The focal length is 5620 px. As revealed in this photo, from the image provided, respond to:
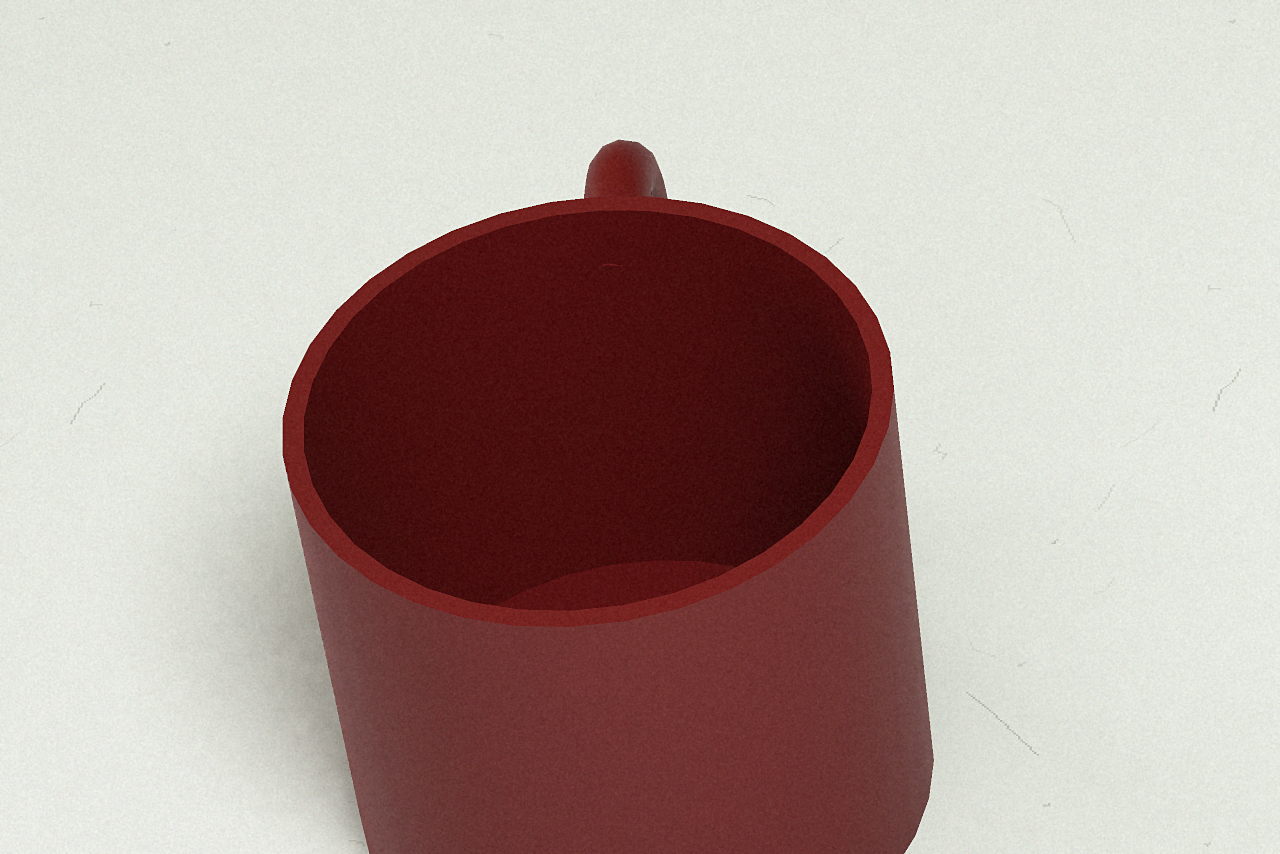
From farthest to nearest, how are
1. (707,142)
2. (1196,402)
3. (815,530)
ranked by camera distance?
1. (707,142)
2. (1196,402)
3. (815,530)

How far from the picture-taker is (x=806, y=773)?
77.8cm

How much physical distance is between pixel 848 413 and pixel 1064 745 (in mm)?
62

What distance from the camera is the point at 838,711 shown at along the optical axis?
77.6 centimetres

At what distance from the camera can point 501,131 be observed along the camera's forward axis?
0.933m

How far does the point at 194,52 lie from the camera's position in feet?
3.139

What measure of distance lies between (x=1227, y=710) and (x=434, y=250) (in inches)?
5.32

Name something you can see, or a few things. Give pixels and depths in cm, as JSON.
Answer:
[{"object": "mug", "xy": [608, 479], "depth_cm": 84.0}]

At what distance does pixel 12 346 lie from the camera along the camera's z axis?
2.981ft

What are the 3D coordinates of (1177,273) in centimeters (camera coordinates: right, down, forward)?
(8.5, -2.4, 89.1)

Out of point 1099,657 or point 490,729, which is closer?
point 490,729

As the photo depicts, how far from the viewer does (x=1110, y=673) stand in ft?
2.727

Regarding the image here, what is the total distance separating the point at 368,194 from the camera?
926 millimetres

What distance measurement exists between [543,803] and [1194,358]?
15.9cm

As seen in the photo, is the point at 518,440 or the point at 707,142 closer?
the point at 518,440

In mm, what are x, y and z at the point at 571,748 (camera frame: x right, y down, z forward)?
(-9, 44, 761)

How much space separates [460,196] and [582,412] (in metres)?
0.102

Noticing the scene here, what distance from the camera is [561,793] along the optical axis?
2.520 ft
